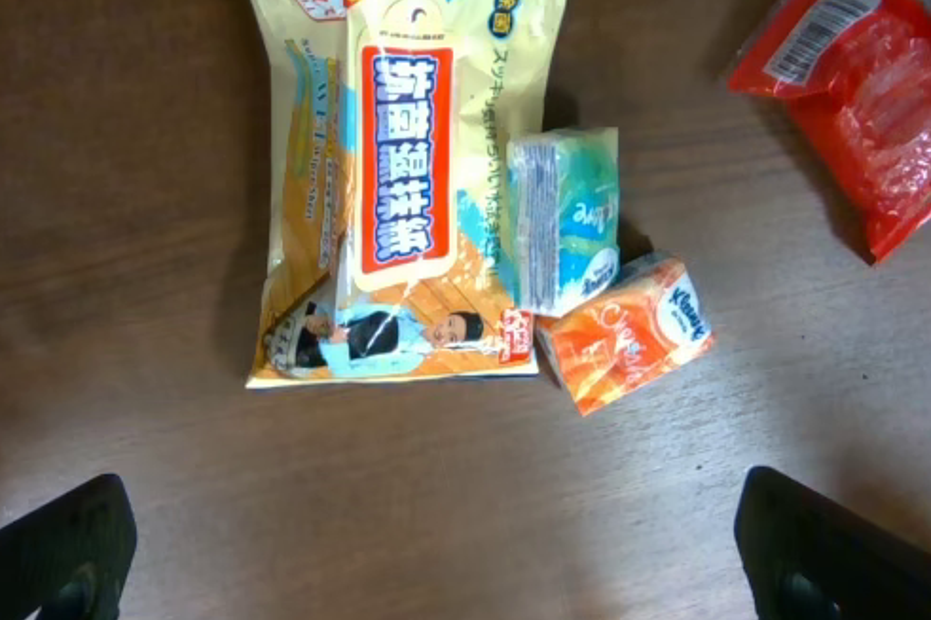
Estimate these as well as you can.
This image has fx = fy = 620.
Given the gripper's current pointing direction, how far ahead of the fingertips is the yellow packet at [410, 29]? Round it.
Roughly 6 in ahead of the tips.
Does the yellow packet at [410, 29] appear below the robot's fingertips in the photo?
No.
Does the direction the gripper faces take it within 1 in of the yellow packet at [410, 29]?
No.
